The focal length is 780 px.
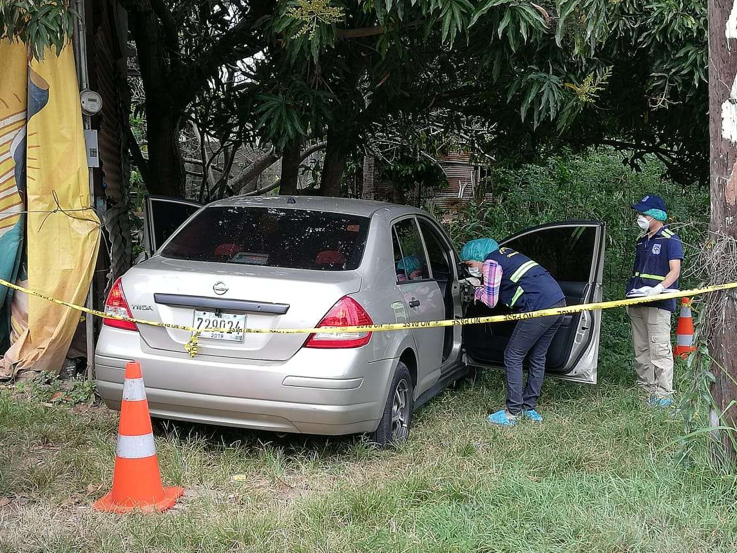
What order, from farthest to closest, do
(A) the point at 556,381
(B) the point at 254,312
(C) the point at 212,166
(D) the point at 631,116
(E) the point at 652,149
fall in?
1. (C) the point at 212,166
2. (E) the point at 652,149
3. (D) the point at 631,116
4. (A) the point at 556,381
5. (B) the point at 254,312

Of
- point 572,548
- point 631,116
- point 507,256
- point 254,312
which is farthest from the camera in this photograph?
point 631,116

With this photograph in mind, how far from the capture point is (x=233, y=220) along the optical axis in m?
5.18

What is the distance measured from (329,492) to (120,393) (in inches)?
55.1

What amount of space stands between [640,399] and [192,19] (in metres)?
7.65

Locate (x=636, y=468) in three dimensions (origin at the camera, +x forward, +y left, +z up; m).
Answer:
(4.34, -1.50, -1.07)

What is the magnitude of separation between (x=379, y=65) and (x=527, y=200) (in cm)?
572

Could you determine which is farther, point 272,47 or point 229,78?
point 229,78

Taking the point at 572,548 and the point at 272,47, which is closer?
the point at 572,548

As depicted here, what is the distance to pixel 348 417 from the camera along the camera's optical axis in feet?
14.2

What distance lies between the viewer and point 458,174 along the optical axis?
809 inches

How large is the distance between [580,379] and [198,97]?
20.7ft

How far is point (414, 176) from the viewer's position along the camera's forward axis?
47.4 ft

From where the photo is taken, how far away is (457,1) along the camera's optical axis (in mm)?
5134

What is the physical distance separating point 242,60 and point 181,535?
670cm

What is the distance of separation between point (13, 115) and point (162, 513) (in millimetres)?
3618

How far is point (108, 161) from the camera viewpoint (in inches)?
296

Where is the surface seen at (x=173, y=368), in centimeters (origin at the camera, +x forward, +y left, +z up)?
(436, 109, -52)

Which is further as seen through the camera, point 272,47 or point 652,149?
point 652,149

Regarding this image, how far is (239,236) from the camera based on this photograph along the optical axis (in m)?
5.02

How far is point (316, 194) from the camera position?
10071 mm

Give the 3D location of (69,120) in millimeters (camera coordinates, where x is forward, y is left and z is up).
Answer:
(5911, 2272, 1186)

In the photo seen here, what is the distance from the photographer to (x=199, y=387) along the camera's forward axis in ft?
14.2
